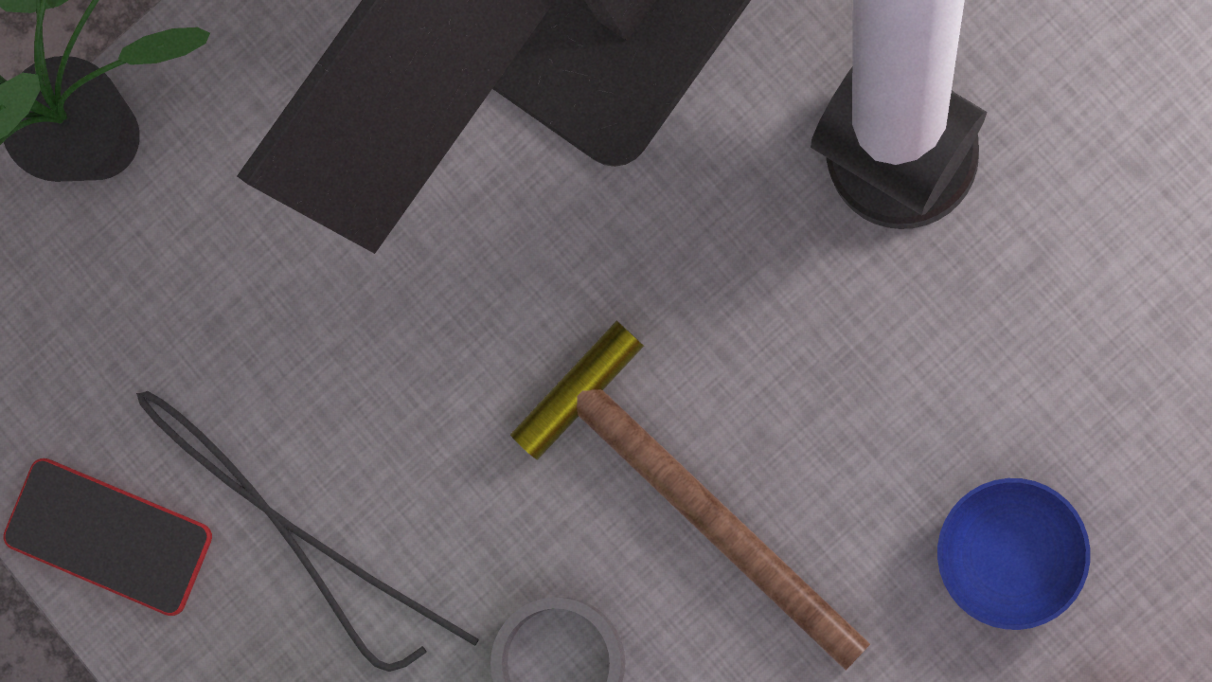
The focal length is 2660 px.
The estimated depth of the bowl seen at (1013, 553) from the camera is 1.8 metres.
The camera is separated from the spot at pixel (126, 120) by 1.9 metres.
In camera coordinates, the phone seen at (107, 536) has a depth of 1.9 metres.
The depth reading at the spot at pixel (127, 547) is 1.9 metres.
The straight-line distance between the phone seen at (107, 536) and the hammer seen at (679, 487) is 0.4 metres.
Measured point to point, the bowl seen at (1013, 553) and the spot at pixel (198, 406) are 0.6 metres apart.
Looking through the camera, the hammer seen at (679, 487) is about 1.8 metres away.
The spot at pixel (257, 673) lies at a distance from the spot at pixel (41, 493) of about 0.2 metres.
